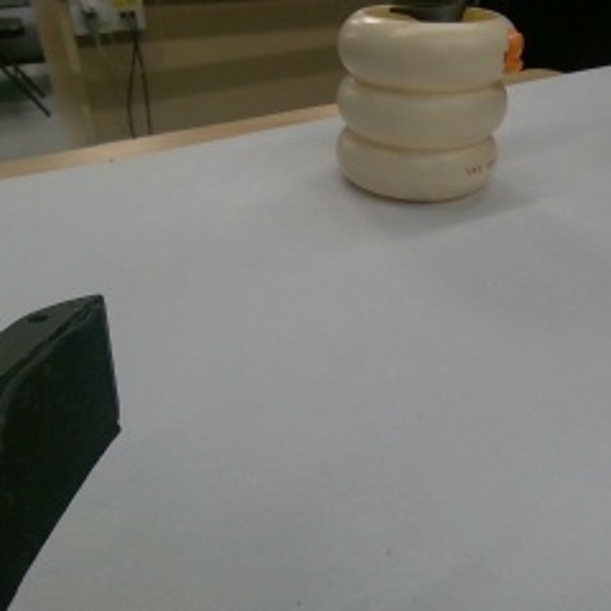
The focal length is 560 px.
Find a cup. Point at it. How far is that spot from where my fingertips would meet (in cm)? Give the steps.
Where the fingertips would meet: at (377, 316), depth ≈ 11.2 cm
Cup: at (423, 105), depth ≈ 30.1 cm
Ahead = object depth - fingertip depth = 30.1 - 11.2 = 18.9 cm
Right of the fingertips ≈ 4.2 cm
Down from the fingertips ≈ -11.1 cm
Total distance = √(ahead² + right² + down²) = √(18.9² + 4.2² + (-11.1)²) = 22.3 cm
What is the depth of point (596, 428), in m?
0.19
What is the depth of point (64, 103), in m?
1.63
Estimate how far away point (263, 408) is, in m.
0.20
